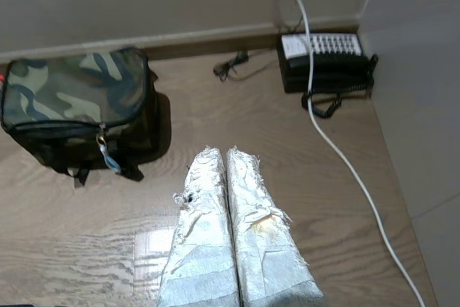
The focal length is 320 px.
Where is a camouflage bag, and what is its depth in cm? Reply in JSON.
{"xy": [78, 111], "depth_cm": 65.3}
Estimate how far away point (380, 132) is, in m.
0.76
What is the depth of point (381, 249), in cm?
65.7
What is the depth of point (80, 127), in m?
0.65
